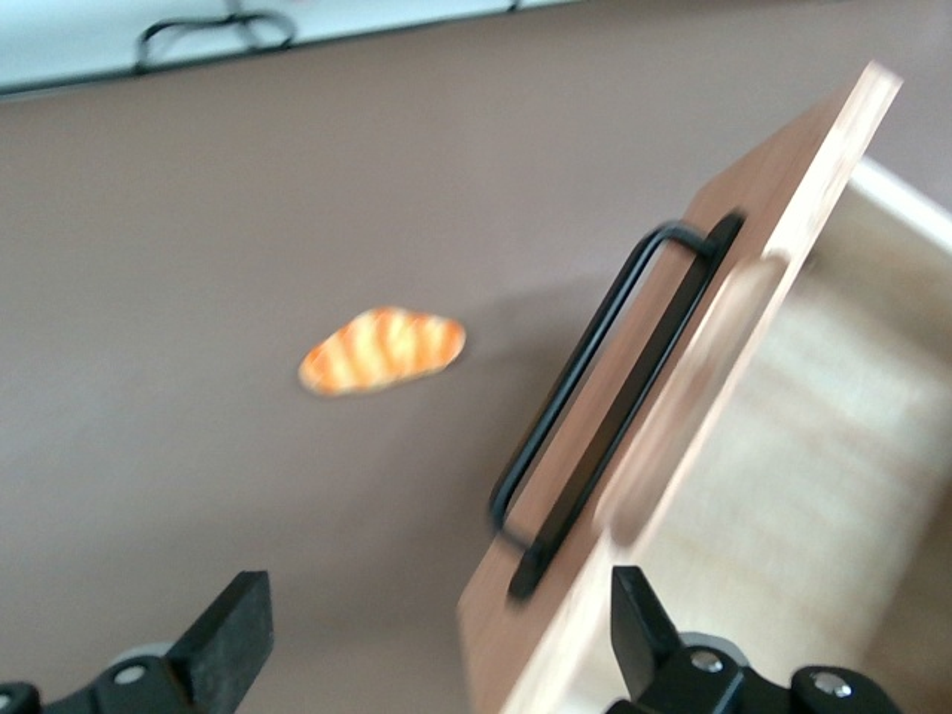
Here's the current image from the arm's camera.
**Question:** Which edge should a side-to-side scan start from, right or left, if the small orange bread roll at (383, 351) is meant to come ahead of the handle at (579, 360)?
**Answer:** Left

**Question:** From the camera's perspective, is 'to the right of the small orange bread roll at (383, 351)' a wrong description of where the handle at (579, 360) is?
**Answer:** No

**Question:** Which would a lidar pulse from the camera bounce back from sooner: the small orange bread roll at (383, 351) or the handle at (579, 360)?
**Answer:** The handle

